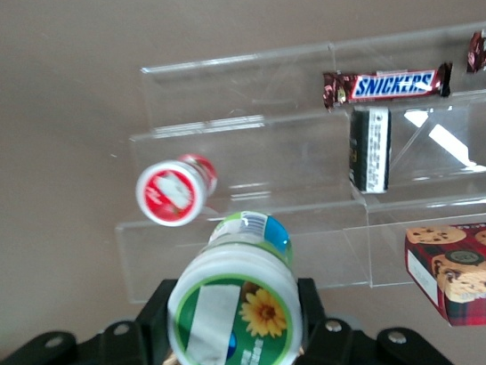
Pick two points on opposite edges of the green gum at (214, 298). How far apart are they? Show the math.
Actual size: about 5.0 cm
Edges: (168, 298), (298, 298)
Size in the image = 298 - 168 = 130 px
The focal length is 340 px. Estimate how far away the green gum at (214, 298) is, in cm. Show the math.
Depth = focal length * actual size / size in the image = 340 * 5.0 / 130 = 13.1 cm
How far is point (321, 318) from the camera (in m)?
0.110
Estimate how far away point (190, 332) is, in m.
0.132
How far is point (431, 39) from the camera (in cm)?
41.5
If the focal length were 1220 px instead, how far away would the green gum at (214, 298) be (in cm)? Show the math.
Depth = focal length * actual size / size in the image = 1220 * 5.0 / 130 = 46.9 cm
